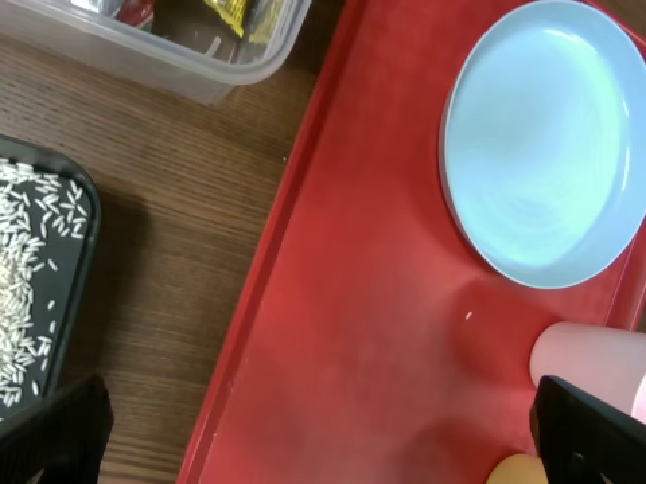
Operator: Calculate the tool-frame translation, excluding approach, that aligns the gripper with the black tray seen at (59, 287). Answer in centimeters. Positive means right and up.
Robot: [-12.9, -4.0]
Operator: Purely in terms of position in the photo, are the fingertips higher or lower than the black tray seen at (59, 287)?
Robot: lower
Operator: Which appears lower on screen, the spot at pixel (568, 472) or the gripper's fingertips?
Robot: the spot at pixel (568, 472)
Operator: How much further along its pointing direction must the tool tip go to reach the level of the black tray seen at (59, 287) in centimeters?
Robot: 10.9
